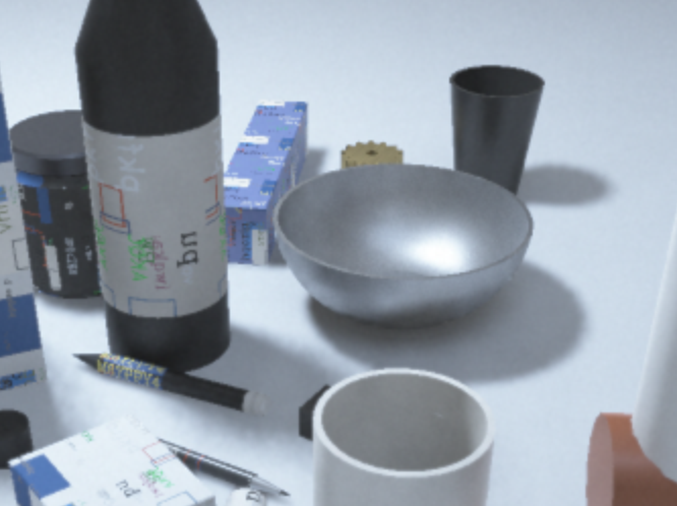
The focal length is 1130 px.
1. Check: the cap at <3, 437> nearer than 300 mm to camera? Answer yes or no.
no
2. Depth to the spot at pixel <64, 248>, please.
The camera is 717 mm from the spot at pixel <64, 248>.
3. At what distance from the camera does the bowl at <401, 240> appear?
I'd estimate 788 mm.
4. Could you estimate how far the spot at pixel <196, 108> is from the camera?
That's 600 mm.
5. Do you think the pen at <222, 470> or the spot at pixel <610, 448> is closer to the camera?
Pretty sure it's the spot at pixel <610, 448>.
